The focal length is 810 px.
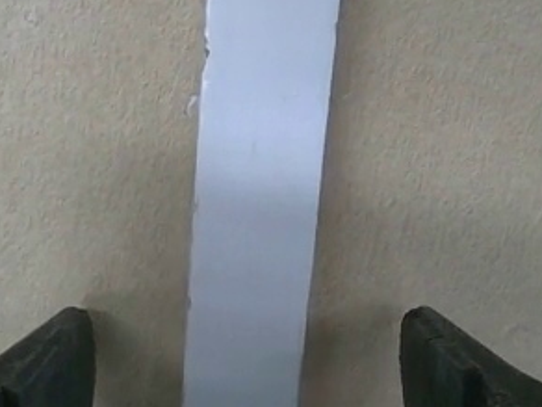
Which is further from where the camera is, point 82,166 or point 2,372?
point 82,166

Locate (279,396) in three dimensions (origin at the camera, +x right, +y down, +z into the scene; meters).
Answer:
(0.001, 0.037, 0.155)

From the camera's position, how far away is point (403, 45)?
0.14 m

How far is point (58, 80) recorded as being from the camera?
0.462 ft

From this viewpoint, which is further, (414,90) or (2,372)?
(414,90)

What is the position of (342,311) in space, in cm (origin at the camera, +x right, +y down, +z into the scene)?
(1.4, 2.1, 15.6)

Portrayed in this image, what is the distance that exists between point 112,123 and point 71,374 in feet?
0.15

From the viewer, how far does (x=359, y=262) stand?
15.4cm

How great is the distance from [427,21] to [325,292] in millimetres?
53

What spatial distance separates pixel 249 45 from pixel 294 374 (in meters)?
0.06

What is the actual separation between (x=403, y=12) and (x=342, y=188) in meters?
0.03

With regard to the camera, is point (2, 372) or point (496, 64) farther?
point (496, 64)

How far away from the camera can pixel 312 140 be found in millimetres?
142

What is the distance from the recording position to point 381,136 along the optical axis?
5.85 inches

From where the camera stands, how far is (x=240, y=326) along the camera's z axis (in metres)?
0.15

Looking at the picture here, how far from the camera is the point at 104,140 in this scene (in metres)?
0.14

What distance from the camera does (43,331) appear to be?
12.8 cm

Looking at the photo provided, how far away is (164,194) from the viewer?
147 millimetres

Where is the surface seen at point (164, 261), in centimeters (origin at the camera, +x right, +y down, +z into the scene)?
(-2.0, 1.1, 15.0)

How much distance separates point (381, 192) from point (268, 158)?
23 mm
